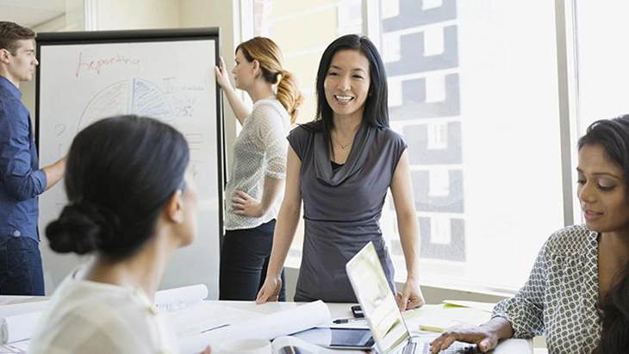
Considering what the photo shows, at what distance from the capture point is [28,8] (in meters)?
4.00

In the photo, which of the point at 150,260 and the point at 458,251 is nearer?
the point at 150,260

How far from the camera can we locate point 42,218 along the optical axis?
297 cm

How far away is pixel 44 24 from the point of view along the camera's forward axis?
158 inches

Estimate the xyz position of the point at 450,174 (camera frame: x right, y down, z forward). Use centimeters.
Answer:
(66, -1, 299)

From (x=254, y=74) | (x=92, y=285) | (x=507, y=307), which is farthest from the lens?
(x=254, y=74)

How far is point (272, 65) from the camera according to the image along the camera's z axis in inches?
102

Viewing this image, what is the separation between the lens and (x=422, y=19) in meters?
3.08

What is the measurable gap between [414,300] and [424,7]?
1826 millimetres

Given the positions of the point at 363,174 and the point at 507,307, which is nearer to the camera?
the point at 507,307

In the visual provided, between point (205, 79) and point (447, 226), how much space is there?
54.0 inches

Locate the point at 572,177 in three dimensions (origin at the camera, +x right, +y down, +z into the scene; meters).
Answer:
(1.03, 0.00, 2.47)

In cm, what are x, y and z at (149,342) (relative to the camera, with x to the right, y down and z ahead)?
(-19, 19, 72)

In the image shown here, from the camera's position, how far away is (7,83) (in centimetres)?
243

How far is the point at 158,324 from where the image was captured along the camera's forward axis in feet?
2.49

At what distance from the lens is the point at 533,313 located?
1531 millimetres

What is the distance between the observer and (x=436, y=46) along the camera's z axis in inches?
119

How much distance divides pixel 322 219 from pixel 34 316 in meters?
0.82

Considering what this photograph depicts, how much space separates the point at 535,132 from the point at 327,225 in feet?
4.19

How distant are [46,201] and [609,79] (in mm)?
2556

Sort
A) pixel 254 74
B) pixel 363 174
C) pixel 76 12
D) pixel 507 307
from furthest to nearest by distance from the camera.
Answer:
pixel 76 12 > pixel 254 74 > pixel 363 174 > pixel 507 307

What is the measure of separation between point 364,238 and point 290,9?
2377 millimetres

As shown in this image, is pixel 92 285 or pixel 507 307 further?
pixel 507 307
